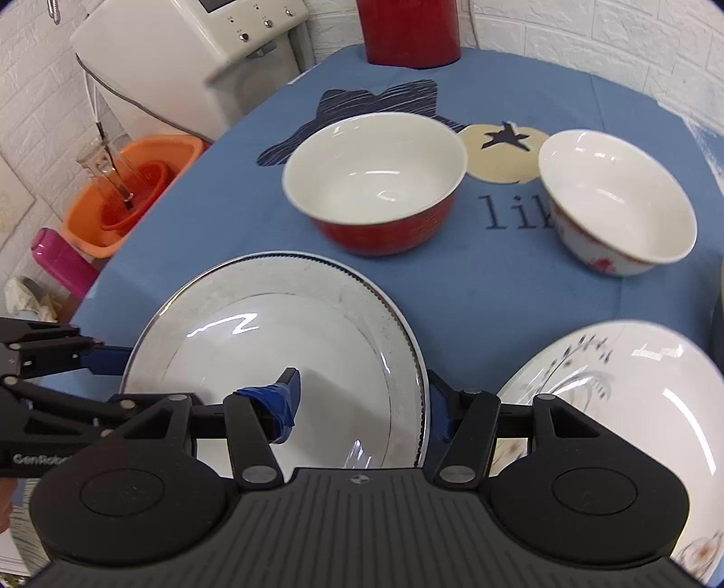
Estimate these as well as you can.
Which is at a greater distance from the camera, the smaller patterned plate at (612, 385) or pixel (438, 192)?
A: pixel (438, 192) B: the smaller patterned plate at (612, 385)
A
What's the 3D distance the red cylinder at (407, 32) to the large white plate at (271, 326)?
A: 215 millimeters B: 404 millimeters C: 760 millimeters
B
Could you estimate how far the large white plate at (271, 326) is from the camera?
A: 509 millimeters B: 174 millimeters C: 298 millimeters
B
